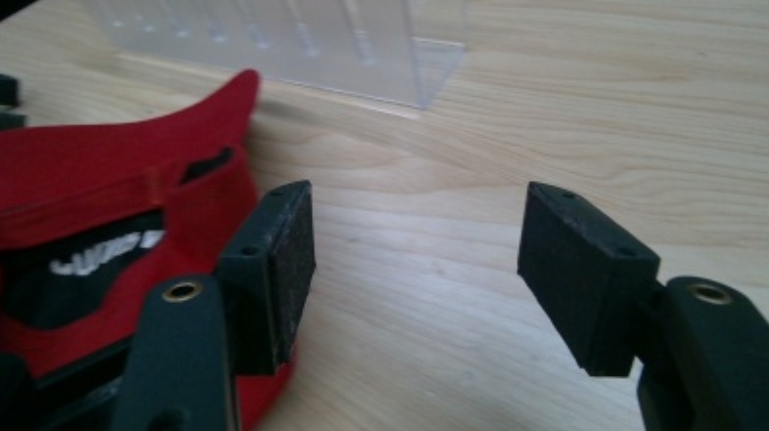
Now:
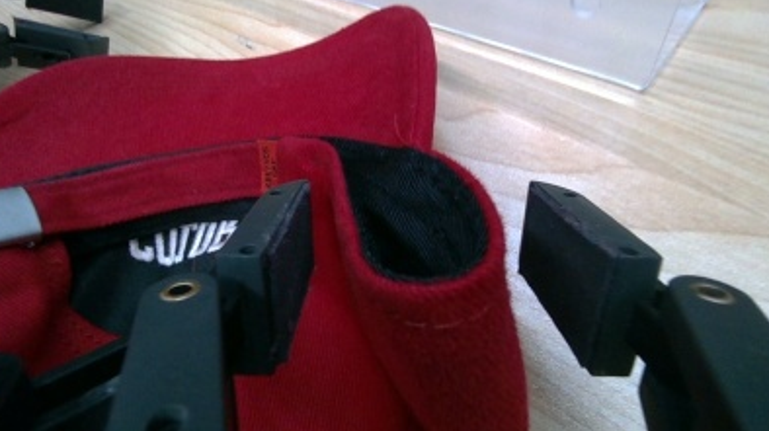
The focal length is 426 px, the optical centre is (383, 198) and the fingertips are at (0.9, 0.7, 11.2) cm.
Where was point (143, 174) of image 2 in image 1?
[60, 205]
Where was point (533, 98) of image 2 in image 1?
[353, 122]
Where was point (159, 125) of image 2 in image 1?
[71, 174]
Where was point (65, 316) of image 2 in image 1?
out of view
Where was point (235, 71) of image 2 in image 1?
[134, 130]
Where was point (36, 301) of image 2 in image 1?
out of view
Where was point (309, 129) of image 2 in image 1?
[187, 163]
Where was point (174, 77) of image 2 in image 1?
[83, 138]
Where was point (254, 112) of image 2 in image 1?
[150, 157]
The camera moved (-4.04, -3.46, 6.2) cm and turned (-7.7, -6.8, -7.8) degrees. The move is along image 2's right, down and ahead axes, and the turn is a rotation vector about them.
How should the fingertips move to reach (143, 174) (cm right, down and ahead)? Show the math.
In image 1: (60, 205)
Lens distortion: small
With the camera's turn undone = (60, 205) rotated by (7.7, 6.8, 7.8) degrees = (135, 111)
Parallax in y = 111 - 174 = -63 px
Pixels from centre = 111 - 198 = -87 px
Depth = (focal length * move down - pixels from centre * move ahead) / parallax = (426 * (-3.46) - (-87) * 6.2) / (-63) = (-1473.96 - (-539.4)) / (-63) = -934.56 / (-63) = 14.8 cm
Right of the camera = (x - centre x) * depth / focal length = (143 - 383) * 14.8 / 426 = -8.3 cm
Down from the camera = (y - centre y) * depth / focal length = (174 - 198) * 14.8 / 426 = -0.8 cm
From the fingertips = (right, down, depth) - fingertips = (-8.3, -0.8, 14.8) - (0.9, 0.7, 11.2) = (-9.2, -1.5, 3.6) cm
Between the fingers? no
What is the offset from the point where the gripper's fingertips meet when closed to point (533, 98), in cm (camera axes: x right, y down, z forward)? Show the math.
In image 1: (353, 122)
Lens distortion: small
With the camera's turn undone = (353, 122) rotated by (7.7, 6.8, 7.8) degrees = (418, 61)
Parallax in x = 418 - 533 = -115 px
Pixels from centre = 418 - 383 = 35 px
Depth = (focal length * move right - pixels from centre * move ahead) / parallax = (426 * (-4.04) - 35 * 6.2) / (-115) = (-1721.04 - 217) / (-115) = -1938.04 / (-115) = 16.9 cm
Right of the camera = (x - centre x) * depth / focal length = (533 - 383) * 16.9 / 426 = 6.0 cm
Down from the camera = (y - centre y) * depth / focal length = (98 - 198) * 16.9 / 426 = -4.0 cm
From the fingertips = (right, down, depth) - fingertips = (6.0, -4.0, 16.9) - (0.9, 0.7, 11.2) = (5.1, -4.7, 5.7) cm
Between the fingers? no
